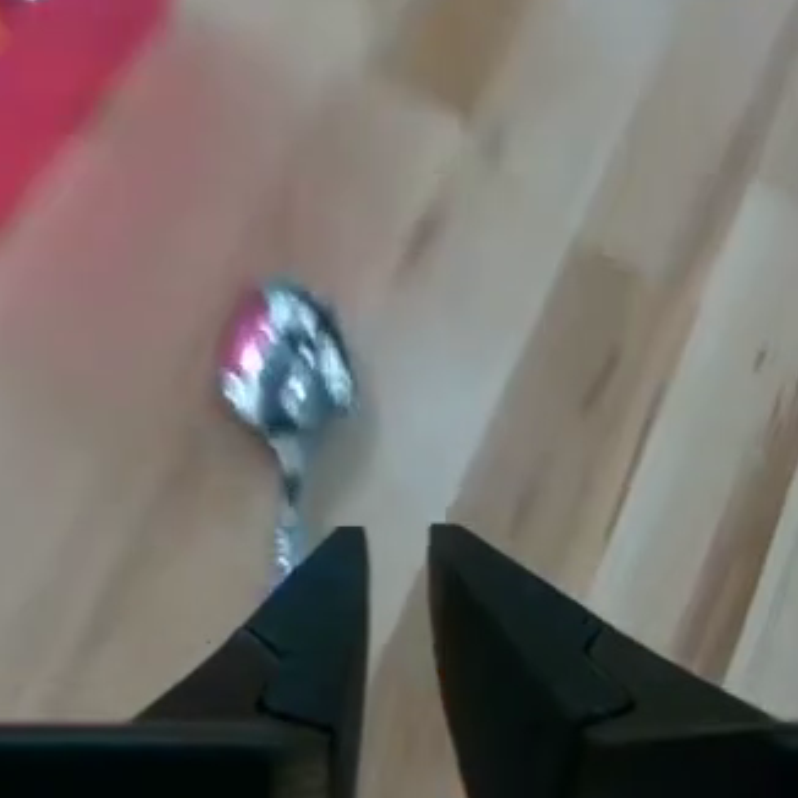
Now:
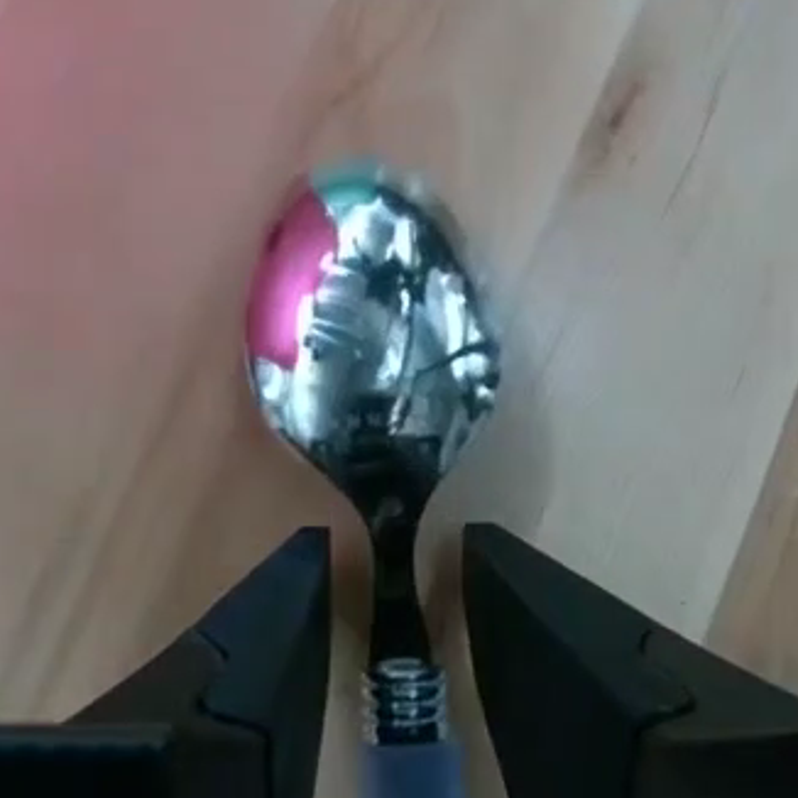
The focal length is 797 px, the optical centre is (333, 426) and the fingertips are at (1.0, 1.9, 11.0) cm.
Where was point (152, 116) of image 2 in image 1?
[178, 226]
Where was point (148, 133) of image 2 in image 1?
[174, 235]
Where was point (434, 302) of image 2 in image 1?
[321, 352]
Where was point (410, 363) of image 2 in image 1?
[306, 382]
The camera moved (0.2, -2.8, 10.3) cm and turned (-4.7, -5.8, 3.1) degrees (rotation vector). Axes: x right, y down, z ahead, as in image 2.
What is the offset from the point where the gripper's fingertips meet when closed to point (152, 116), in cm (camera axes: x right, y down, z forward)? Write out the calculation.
Same point in image 1: (178, 226)
Lens distortion: small
Corrected for the turn = (178, 226) rotated by (4.7, 5.8, -3.1) degrees = (245, 165)
Disparity in x = 245 - 152 = 93 px
Pixels from centre = 245 - 333 = -88 px
Depth = (focal length × move right - pixels from centre × move ahead) / disparity = (797 × 0.2 - (-88) × 10.3) / 93 = (159.4 - (-906.4)) / 93 = 1065.8 / 93 = 11.5 cm
Right of the camera = (x - centre x) × depth / focal length = (152 - 333) × 11.5 / 797 = -2.6 cm
Down from the camera = (y - centre y) × depth / focal length = (116 - 426) × 11.5 / 797 = -4.5 cm
Offset = (right, down, depth) - fingertips = (-2.6, -4.5, 11.5) - (1.0, 1.9, 11.0) = (-3.6, -6.4, 0.5) cm
Would closing now pinch that exact spot? no
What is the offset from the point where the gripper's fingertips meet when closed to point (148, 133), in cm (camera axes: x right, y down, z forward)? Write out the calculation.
Same point in image 1: (174, 235)
Lens distortion: small
Corrected for the turn = (174, 235) rotated by (4.7, 5.8, -3.1) degrees = (242, 175)
Disparity in x = 242 - 148 = 94 px
Pixels from centre = 242 - 333 = -91 px
Depth = (focal length × move right - pixels from centre × move ahead) / disparity = (797 × 0.2 - (-91) × 10.3) / 94 = (159.4 - (-937.3)) / 94 = 1096.7 / 94 = 11.7 cm
Right of the camera = (x - centre x) × depth / focal length = (148 - 333) × 11.7 / 797 = -2.7 cm
Down from the camera = (y - centre y) × depth / focal length = (133 - 426) × 11.7 / 797 = -4.3 cm
Offset = (right, down, depth) - fingertips = (-2.7, -4.3, 11.7) - (1.0, 1.9, 11.0) = (-3.7, -6.2, 0.7) cm
Would closing now pinch that exact spot? no
